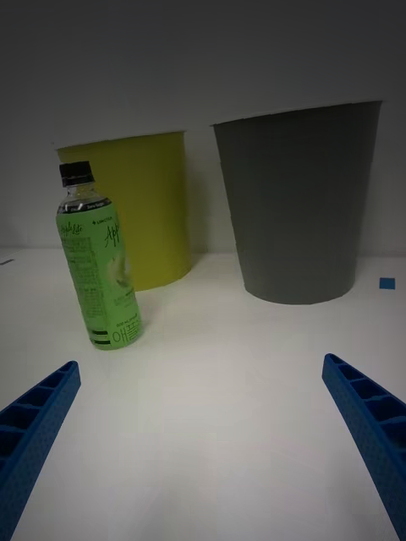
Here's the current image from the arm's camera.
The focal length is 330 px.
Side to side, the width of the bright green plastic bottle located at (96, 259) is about 6.1 cm.
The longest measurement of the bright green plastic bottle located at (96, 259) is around 20.5 cm.
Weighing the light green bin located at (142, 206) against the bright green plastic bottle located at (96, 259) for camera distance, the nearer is the bright green plastic bottle.
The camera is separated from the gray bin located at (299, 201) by 37.1 cm.
